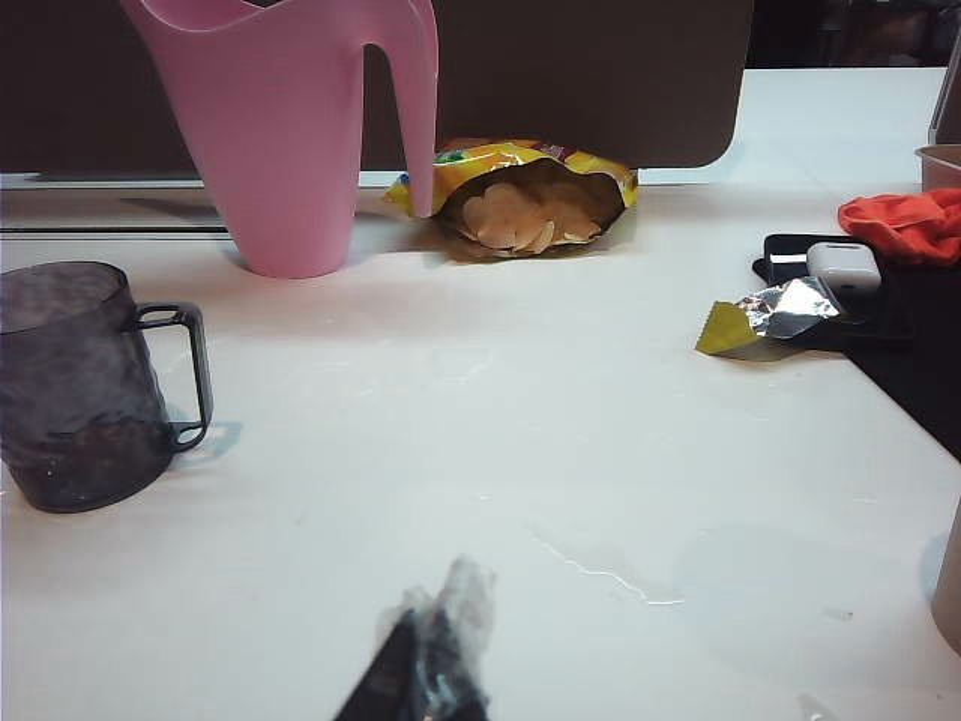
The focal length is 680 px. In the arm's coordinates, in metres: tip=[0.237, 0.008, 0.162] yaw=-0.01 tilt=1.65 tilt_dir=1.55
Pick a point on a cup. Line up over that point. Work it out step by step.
Cup: pixel (75, 383)
Where the gripper would land: below the image
Error right in the image ≈ -0.175 m
Error up in the image ≈ 0.187 m
Image right, in the arm's axes = (cos(yaw), sin(yaw)) = (cos(-0.01), sin(-0.01)) = (1.000, -0.010)
Image up, in the arm's axes = (-sin(yaw), cos(yaw)) = (0.010, 1.000)
Move = error right * image right + error up * image up = -0.175 * (1.000, -0.010) + 0.187 * (0.010, 1.000) = (-0.173, 0.189) m
Goal = tip + move = (0.237, 0.008) + (-0.173, 0.189) = (0.064, 0.197) m
Length of the move = sqrt((-0.173)^2 + 0.189^2) = 0.256 m
Lined up before the move (within 0.02 m)? 0.256 >= 0.02, so no
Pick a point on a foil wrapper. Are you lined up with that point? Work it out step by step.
Foil wrapper: pixel (759, 319)
Where the gripper would land: below the image
Error right in the image ≈ 0.164 m
Error up in the image ≈ 0.315 m
Image right, in the arm's axes = (cos(yaw), sin(yaw)) = (cos(-0.01), sin(-0.01)) = (1.000, -0.010)
Image up, in the arm's axes = (-sin(yaw), cos(yaw)) = (0.010, 1.000)
Move = error right * image right + error up * image up = 0.164 * (1.000, -0.010) + 0.315 * (0.010, 1.000) = (0.167, 0.313) m
Goal = tip + move = (0.237, 0.008) + (0.167, 0.313) = (0.404, 0.321) m
Length of the move = sqrt(0.167^2 + 0.313^2) = 0.355 m
Lined up (within 0.02 m)? 0.355 >= 0.02, so no
